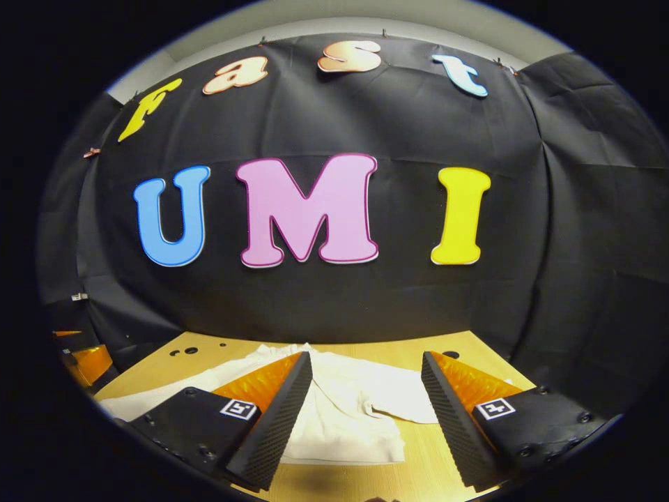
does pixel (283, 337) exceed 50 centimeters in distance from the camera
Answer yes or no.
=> yes
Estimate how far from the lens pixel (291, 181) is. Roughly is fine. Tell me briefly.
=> Somewhere near 56 centimeters.
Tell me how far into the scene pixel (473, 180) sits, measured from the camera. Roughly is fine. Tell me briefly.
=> Pixel (473, 180) sits about 56 centimeters away.
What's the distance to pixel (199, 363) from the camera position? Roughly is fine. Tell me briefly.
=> Close to 52 centimeters.
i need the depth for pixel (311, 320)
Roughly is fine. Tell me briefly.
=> Estimated at 67 centimeters.
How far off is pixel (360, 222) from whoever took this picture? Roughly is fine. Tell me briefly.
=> It's roughly 59 centimeters from the lens.
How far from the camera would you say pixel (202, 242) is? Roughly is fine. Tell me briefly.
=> That's 59 centimeters.
